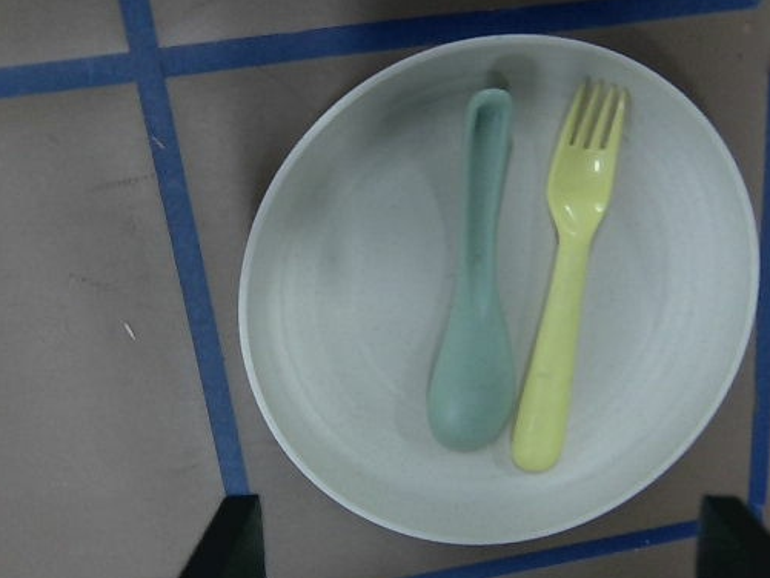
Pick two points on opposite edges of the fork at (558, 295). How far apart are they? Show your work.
Actual size ~ 16.0 cm
Endpoints: (526, 469), (599, 82)
Size in pixels = sqrt((599 - 526)**2 + (469 - 82)**2) = 394 px
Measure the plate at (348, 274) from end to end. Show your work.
Actual size ~ 19.8 cm
Endpoints: (240, 289), (756, 289)
Size in pixels = 756 - 240 = 516 px
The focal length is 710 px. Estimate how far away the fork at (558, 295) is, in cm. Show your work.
Depth = focal length * actual size / size in pixels = 710 * 16.0 / 394 = 28.8 cm
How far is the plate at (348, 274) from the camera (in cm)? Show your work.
Depth = focal length * actual size / size in pixels = 710 * 19.8 / 516 = 27.2 cm
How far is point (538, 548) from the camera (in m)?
0.338
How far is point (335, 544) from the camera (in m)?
0.321
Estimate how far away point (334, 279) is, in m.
0.283
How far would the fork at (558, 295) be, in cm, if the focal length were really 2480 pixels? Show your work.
Depth = focal length * actual size / size in pixels = 2480 * 16.0 / 394 = 100.7 cm
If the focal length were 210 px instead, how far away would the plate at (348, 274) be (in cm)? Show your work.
Depth = focal length * actual size / size in pixels = 210 * 19.8 / 516 = 8.1 cm
